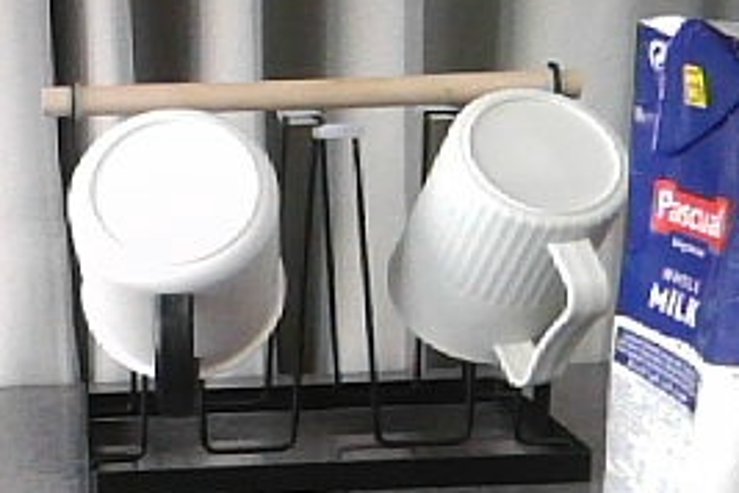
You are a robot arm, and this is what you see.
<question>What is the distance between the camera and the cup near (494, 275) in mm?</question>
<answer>557 mm.</answer>
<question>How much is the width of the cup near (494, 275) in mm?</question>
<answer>82 mm.</answer>
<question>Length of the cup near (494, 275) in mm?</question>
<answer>118 mm.</answer>
